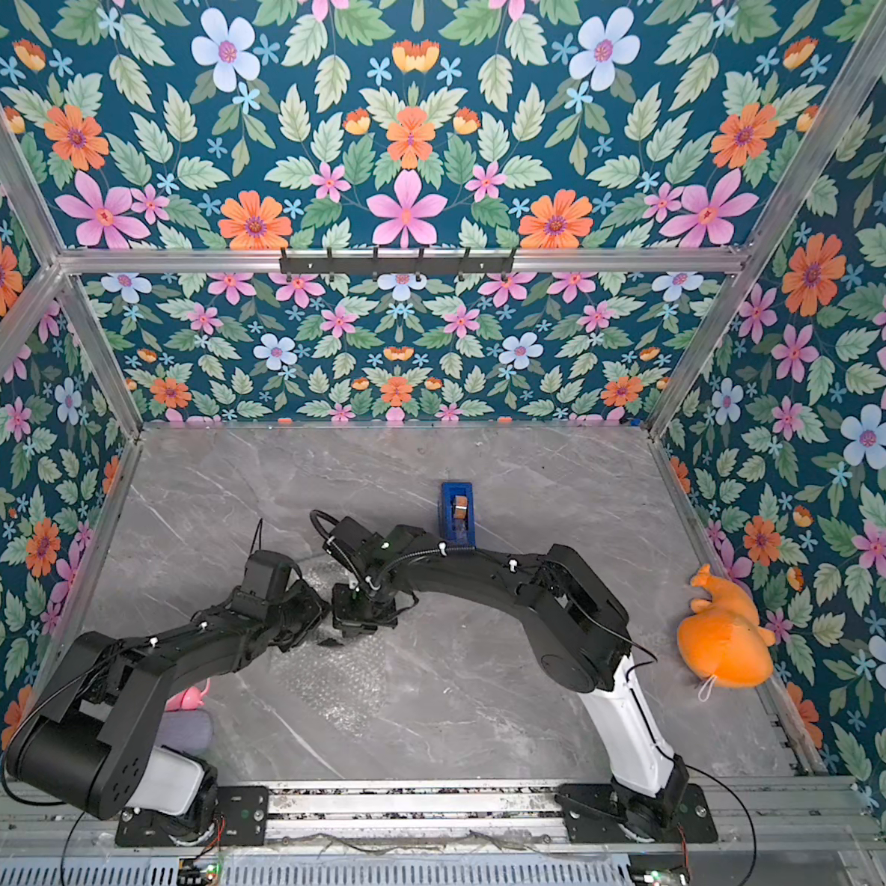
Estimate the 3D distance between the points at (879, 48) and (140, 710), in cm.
115.9
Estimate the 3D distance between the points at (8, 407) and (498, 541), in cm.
86.4
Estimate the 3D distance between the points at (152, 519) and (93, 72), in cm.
71.9
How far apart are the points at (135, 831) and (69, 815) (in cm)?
10.4
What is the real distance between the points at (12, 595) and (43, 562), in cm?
8.7
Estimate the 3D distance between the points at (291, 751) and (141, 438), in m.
0.767
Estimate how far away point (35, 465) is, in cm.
93.4
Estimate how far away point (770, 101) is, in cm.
78.2
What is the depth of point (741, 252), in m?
0.933
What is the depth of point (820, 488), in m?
0.839
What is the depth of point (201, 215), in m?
0.903
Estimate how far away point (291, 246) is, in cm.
94.5
